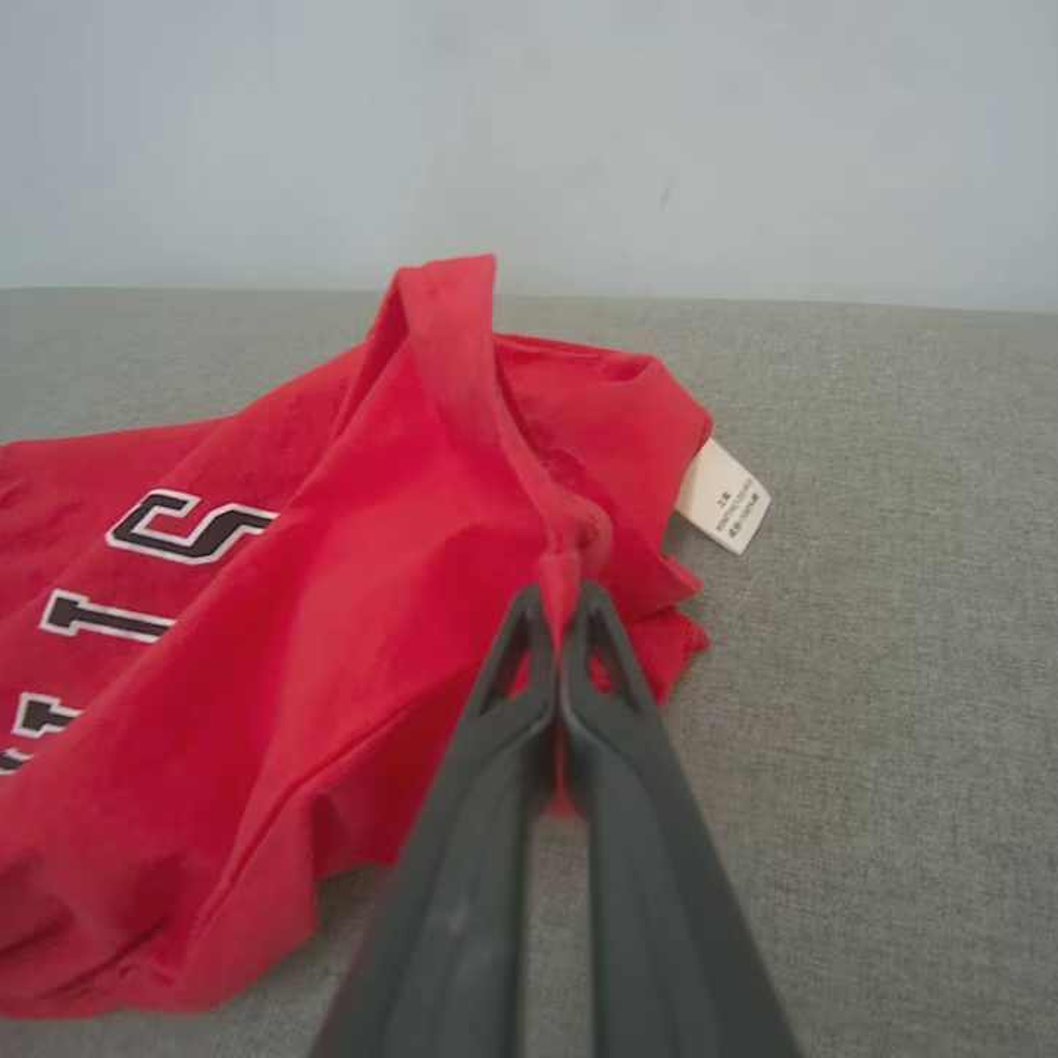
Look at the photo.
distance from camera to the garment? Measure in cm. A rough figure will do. 17 cm
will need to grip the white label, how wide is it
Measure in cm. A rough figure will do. 3 cm
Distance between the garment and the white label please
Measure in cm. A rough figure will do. 14 cm
